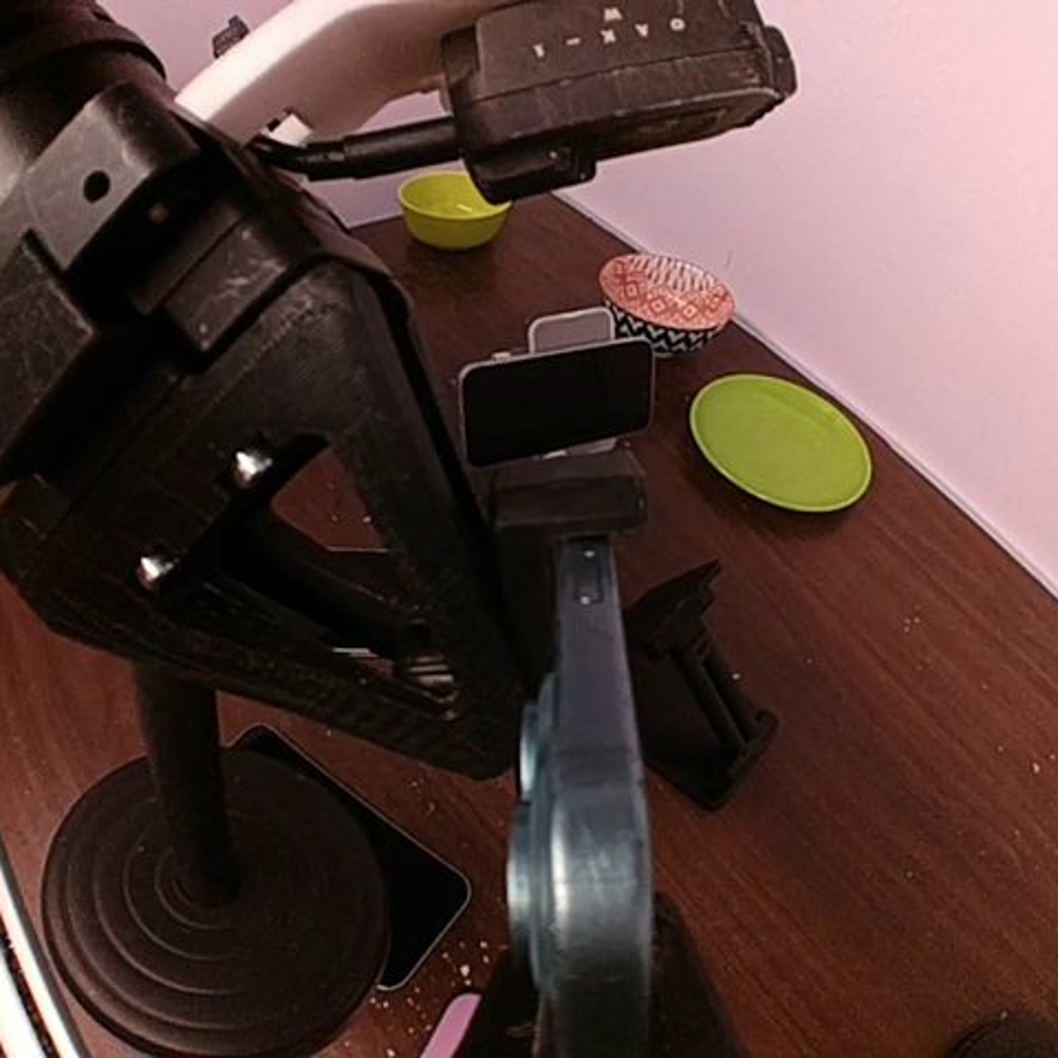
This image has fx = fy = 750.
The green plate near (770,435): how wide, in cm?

approx. 15.2 cm

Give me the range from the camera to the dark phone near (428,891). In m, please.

approx. 0.321 m

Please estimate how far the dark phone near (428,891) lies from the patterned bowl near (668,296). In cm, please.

approx. 52.9 cm

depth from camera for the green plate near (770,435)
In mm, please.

approx. 586 mm

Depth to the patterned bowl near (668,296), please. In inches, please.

approx. 25.9 in

